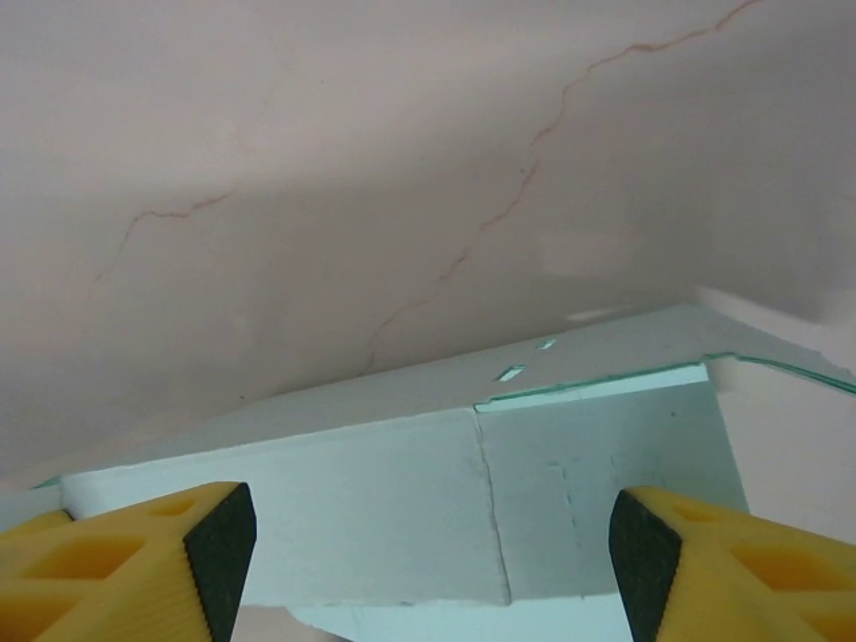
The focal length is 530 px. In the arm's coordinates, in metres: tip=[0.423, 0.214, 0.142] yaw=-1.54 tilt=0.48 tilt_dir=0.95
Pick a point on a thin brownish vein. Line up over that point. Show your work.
Thin brownish vein: at (639, 47)
Spot straight below the gripper: (462, 471)
Error right in the image ≈ 0.024 m
Error up in the image ≈ 0.109 m
Image right, in the arm's axes = (cos(yaw), sin(yaw)) = (cos(-1.54), sin(-1.54)) = (0.031, -1.000)
Image up, in the arm's axes = (-sin(yaw), cos(yaw)) = (1.000, 0.031)
Move = error right × image right + error up × image up = 0.024 × (0.031, -1.000) + 0.109 × (1.000, 0.031) = (0.110, -0.021) m
Goal = tip + move = (0.423, 0.214) + (0.110, -0.021) = (0.533, 0.193) m
Length of the move = √(0.110² + (-0.021)²) = 0.112 m
Lined up before moving (within 0.02 m)? 0.112 ≥ 0.02, so no
